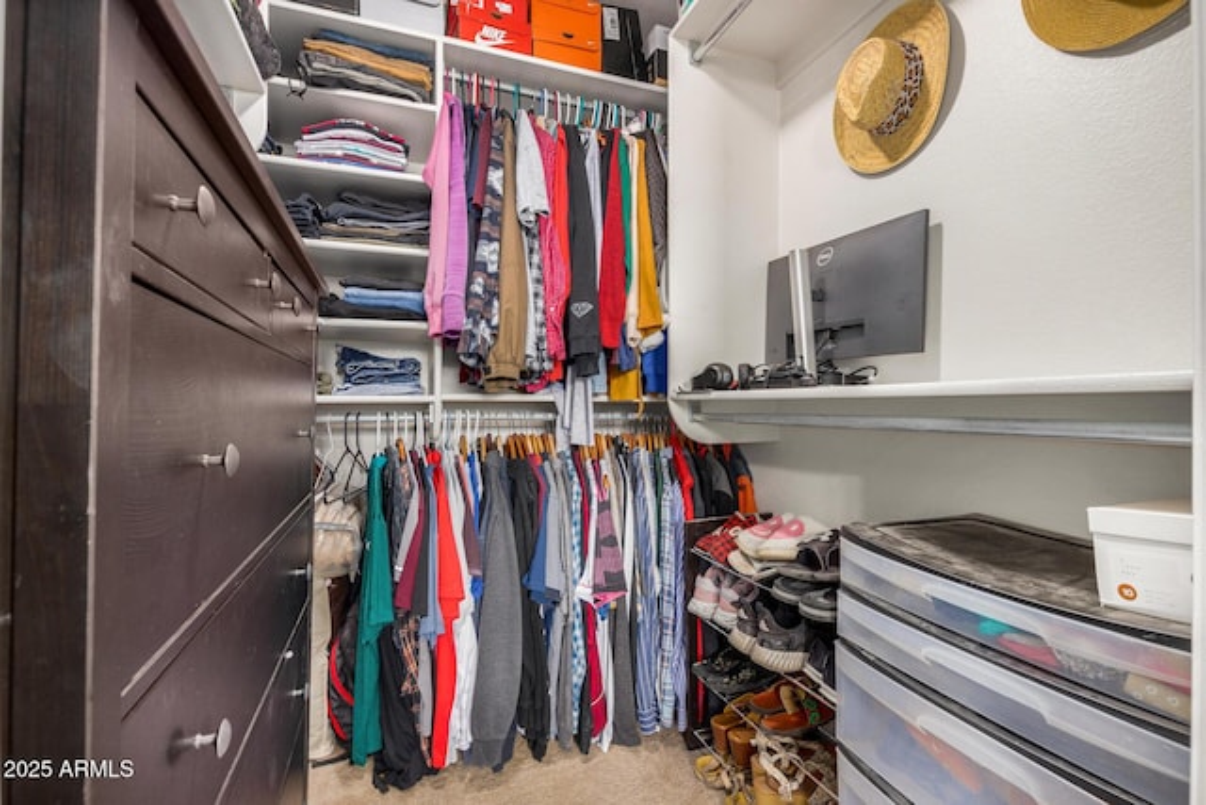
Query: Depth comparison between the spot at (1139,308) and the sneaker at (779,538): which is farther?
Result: Looks like the sneaker at (779,538).
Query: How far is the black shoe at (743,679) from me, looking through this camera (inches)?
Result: 59.7 inches.
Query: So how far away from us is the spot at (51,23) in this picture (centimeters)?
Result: 48.7 centimeters or so.
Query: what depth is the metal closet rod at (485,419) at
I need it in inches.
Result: 68.7 inches, roughly.
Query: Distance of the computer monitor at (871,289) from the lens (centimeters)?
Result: Close to 128.4 centimeters.
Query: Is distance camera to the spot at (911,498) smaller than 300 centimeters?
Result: Yep
